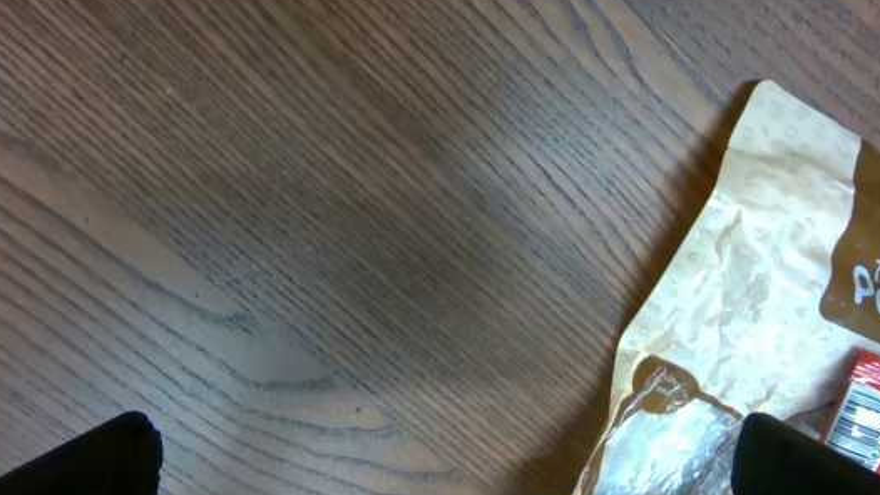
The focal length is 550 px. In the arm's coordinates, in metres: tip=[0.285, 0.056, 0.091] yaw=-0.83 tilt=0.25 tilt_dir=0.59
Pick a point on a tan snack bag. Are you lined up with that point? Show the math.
Tan snack bag: pixel (788, 318)
Where the gripper would land: (423, 289)
Error right in the picture ≈ 0.118 m
Error up in the picture ≈ -0.003 m
Picture right, in the arm's axes = (cos(yaw), sin(yaw)) = (cos(-0.83), sin(-0.83)) = (0.675, -0.738)
Picture up, in the arm's axes = (-sin(yaw), cos(yaw)) = (0.738, 0.675)
Move = error right × picture right + error up × picture up = 0.118 × (0.675, -0.738) + (-0.003) × (0.738, 0.675) = (0.077, -0.089) m
New position = tip + move = (0.285, 0.056) + (0.077, -0.089) = (0.362, -0.033) m
Distance to move = √(0.077² + (-0.089)²) = 0.118 m
Lined up (within 0.02 m)? 0.118 ≥ 0.02, so no
